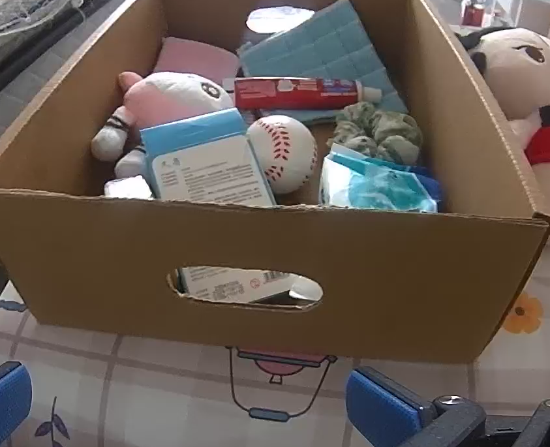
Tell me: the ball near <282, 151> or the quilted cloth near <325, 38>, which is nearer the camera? ball
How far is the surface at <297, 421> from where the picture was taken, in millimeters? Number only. 247
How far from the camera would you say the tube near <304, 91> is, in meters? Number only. 0.431
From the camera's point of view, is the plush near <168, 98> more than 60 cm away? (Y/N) N
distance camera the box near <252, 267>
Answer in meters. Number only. 0.221
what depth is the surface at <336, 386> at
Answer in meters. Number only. 0.257
